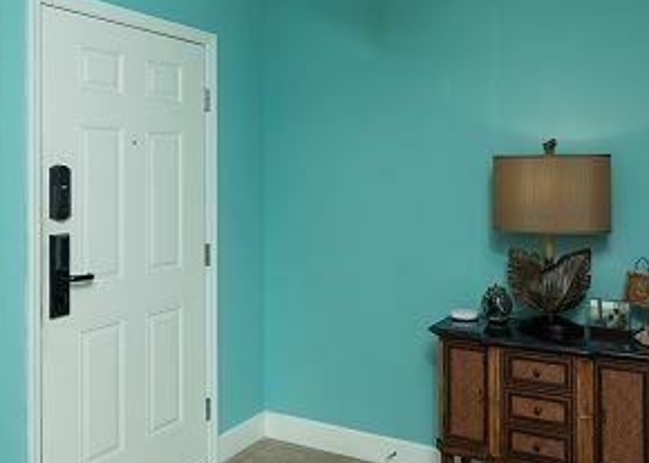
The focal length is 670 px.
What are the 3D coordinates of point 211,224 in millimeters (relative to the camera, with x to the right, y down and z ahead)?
(-540, -43, 3285)

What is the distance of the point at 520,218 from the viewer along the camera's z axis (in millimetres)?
2521

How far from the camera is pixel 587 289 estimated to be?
265 cm

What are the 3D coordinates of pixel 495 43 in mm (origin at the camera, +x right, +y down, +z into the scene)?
(770, -846, 2902)

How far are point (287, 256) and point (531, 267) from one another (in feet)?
4.56

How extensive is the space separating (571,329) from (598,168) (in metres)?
0.63

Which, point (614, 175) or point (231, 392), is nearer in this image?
point (614, 175)

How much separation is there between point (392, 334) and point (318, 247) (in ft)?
1.91

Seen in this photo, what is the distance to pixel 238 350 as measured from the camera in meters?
3.51

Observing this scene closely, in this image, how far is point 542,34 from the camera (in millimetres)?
2789

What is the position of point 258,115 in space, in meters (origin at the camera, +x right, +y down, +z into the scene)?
(-0.35, -0.63, 3.56)

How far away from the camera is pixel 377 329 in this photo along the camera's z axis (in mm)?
3330

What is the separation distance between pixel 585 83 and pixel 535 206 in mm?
642

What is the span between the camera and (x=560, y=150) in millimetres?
2777

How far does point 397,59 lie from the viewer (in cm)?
316

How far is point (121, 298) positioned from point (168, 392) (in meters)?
0.53

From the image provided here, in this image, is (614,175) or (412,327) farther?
(412,327)

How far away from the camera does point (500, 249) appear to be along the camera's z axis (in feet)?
9.72

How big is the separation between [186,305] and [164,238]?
354mm

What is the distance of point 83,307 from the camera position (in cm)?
270

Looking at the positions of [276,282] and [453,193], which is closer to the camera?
[453,193]
